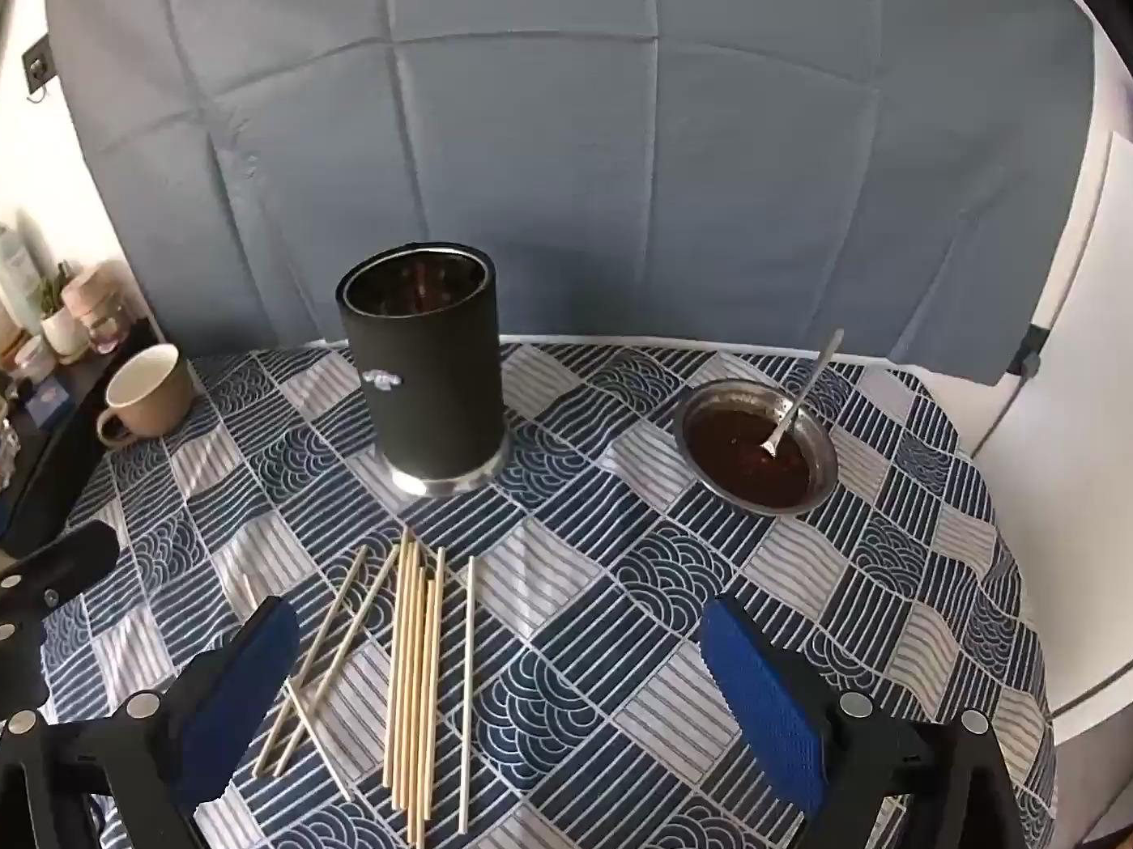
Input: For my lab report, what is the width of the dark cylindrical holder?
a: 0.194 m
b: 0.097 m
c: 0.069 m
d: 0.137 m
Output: b: 0.097 m
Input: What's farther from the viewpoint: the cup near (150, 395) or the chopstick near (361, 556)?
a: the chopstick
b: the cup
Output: b: the cup
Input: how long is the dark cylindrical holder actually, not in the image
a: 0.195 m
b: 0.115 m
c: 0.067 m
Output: a: 0.195 m
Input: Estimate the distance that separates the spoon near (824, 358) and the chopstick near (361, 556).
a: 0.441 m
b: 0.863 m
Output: a: 0.441 m
